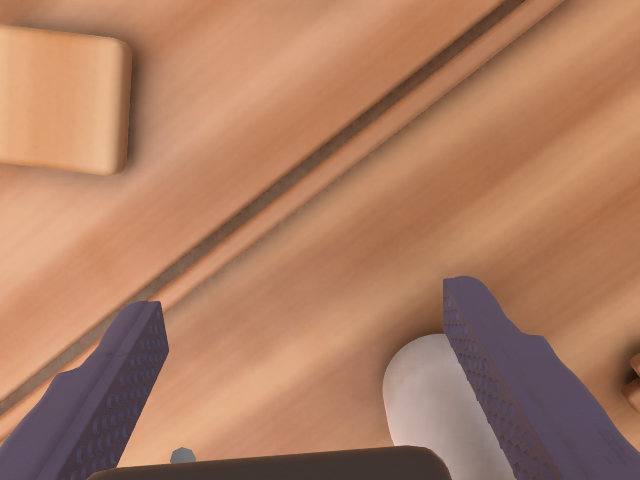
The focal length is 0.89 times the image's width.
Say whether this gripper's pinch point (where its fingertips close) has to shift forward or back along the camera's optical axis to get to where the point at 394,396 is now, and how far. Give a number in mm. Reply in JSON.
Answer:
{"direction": "forward", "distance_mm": 27}

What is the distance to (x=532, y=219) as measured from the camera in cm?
21.0

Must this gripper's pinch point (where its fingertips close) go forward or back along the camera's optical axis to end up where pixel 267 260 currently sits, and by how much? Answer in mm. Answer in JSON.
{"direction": "forward", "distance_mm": 48}

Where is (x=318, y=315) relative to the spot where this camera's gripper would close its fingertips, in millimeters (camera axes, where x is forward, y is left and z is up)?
(51, -4, -7)

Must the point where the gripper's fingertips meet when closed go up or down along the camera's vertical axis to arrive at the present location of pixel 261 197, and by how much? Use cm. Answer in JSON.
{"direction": "up", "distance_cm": 3.8}

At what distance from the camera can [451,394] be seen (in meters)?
0.174

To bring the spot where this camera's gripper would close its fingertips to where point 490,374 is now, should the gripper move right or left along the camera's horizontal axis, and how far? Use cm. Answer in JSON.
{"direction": "right", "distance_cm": 4.1}

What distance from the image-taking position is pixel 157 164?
204 mm

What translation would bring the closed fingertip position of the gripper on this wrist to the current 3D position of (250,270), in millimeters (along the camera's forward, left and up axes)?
(49, 22, 10)

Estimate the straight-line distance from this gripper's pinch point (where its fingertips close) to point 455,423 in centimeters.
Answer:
5.3

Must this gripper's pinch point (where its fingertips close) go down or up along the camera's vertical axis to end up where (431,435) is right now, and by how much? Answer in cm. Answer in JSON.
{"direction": "down", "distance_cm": 3.4}

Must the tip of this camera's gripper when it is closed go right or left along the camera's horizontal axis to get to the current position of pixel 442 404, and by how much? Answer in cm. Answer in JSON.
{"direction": "right", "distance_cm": 4.1}

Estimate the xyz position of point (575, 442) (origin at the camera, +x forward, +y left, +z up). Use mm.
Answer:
(93, -42, -33)

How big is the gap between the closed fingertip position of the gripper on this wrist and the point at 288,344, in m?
0.058

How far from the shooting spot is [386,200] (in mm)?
210

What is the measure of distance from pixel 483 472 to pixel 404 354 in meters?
0.070

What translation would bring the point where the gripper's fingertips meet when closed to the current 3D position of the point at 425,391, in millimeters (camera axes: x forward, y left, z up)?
(13, -38, -26)

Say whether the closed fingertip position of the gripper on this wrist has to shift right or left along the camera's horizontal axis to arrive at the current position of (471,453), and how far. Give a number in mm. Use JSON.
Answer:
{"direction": "right", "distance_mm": 44}

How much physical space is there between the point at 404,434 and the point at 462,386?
0.023m
